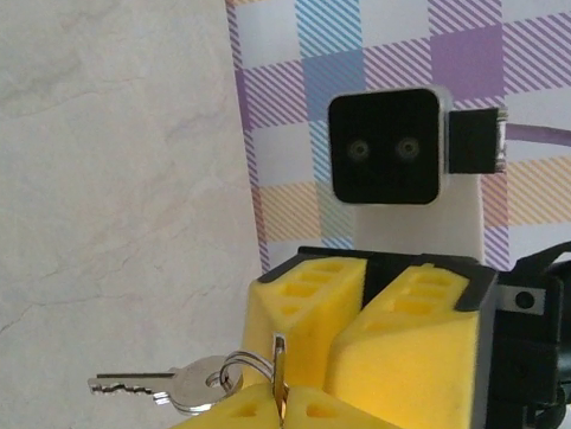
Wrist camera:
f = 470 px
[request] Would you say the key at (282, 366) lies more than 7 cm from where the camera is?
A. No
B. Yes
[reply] B.
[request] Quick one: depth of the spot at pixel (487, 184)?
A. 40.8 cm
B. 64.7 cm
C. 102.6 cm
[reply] B.
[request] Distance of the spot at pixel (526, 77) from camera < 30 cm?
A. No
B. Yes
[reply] A.
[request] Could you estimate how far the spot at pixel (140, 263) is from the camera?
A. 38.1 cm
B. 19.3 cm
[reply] A.
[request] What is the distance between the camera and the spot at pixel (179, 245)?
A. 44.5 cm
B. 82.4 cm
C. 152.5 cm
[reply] A.
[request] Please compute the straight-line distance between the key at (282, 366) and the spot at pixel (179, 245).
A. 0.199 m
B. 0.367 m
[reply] B.
